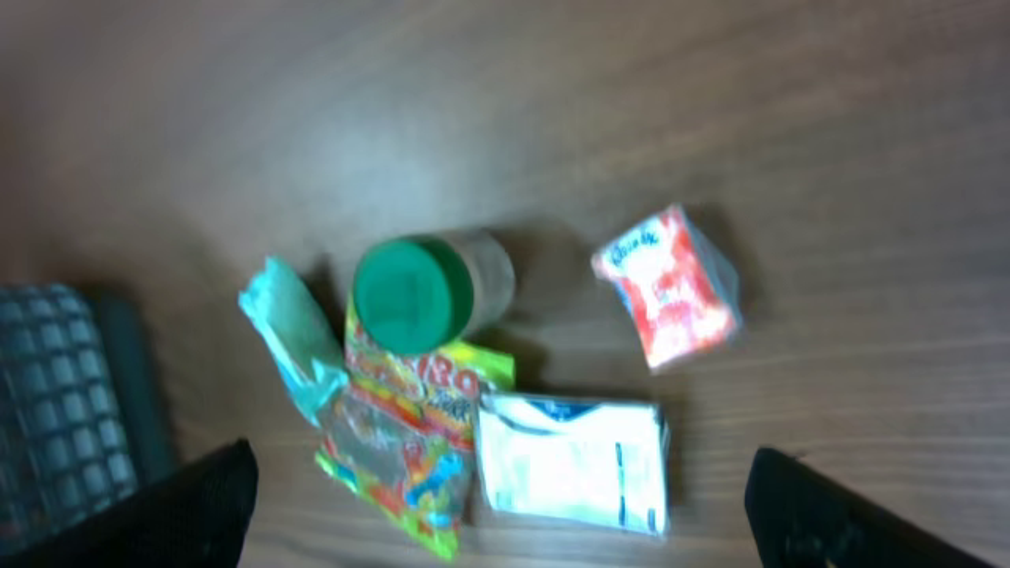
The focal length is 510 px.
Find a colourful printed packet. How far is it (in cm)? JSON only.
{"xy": [674, 278], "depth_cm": 26.4}
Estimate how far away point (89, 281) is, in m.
0.560
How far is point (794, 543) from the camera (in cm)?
8.0
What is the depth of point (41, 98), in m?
0.548
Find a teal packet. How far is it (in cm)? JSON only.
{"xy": [281, 310], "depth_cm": 38.4}
